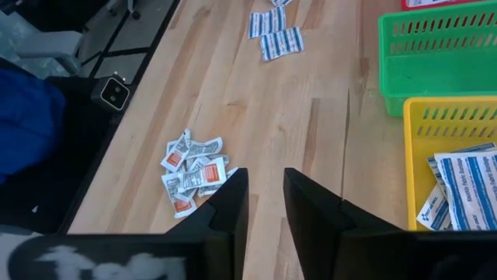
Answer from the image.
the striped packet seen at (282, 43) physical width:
63 millimetres.
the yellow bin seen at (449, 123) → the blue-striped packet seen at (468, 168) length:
43 millimetres.
